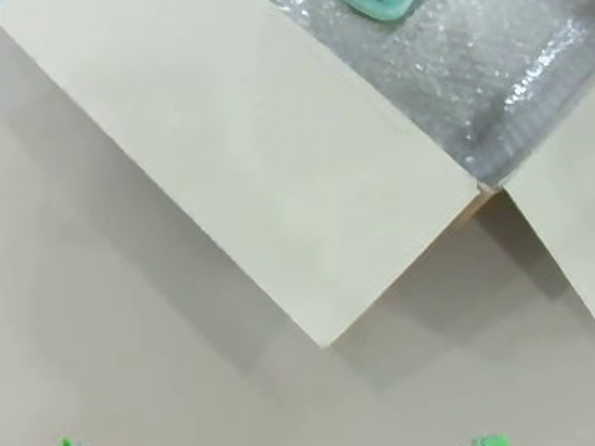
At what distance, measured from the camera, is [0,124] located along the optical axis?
1.570 ft

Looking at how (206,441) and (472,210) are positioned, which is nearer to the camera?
(472,210)

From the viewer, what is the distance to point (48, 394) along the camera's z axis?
440 mm

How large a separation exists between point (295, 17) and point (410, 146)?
17.6cm

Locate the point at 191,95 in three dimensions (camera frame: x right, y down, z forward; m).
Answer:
(-0.063, -0.078, 0.391)

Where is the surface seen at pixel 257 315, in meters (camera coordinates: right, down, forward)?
(-0.027, 0.063, 0.445)

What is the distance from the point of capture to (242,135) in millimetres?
384

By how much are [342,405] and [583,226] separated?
0.642 feet

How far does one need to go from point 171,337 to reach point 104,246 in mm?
82

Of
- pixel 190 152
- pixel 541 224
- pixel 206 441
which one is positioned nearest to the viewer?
pixel 541 224

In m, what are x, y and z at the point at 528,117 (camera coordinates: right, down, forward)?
(0.161, -0.075, 0.439)

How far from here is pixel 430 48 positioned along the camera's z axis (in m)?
0.468

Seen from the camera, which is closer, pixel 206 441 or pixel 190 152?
pixel 190 152

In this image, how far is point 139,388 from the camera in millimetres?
439

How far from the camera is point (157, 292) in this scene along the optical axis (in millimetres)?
451

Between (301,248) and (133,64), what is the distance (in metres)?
0.157

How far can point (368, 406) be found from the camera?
0.431 meters

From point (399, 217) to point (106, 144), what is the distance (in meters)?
0.233

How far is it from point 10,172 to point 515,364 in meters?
0.397

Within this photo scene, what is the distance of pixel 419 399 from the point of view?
43.1 centimetres

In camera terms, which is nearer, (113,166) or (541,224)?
(541,224)

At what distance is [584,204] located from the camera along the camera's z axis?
357 millimetres

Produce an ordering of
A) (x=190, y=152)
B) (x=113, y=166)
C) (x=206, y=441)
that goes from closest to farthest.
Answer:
(x=190, y=152) < (x=206, y=441) < (x=113, y=166)
